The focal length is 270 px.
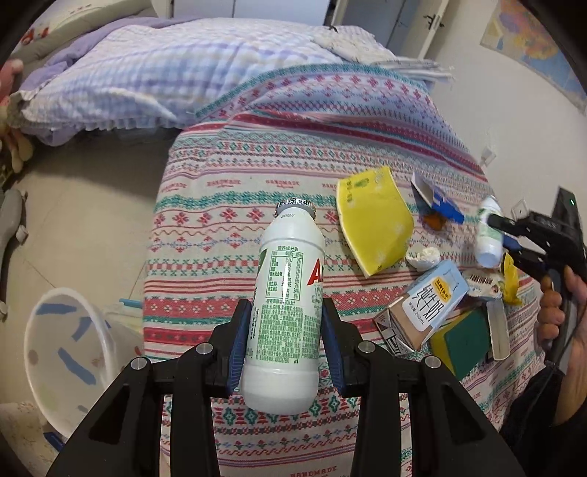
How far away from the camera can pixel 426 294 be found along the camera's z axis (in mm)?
184

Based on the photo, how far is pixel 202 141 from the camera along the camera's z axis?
29.4 centimetres

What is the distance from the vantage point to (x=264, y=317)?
93mm

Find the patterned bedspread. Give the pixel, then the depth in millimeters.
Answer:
(228,220), 229 millimeters

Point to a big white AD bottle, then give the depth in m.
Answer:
(286, 305), 0.094 m

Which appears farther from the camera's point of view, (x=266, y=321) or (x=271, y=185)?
(x=271, y=185)

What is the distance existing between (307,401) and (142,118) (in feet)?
1.98

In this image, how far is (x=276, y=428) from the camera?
0.14 m

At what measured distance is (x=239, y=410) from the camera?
0.474 ft

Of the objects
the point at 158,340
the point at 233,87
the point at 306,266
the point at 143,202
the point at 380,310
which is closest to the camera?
the point at 306,266

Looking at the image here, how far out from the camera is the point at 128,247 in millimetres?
512

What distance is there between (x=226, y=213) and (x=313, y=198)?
0.335 feet

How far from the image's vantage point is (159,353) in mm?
161

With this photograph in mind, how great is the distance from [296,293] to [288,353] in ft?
0.09

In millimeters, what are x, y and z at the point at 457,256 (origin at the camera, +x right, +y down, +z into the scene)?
(251, 13, 265)

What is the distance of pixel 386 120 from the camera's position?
0.32 m

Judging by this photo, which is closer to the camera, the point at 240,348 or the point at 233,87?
the point at 240,348

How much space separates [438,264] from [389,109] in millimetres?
257

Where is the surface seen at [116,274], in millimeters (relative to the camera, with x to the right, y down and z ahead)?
(-450, 70, 472)
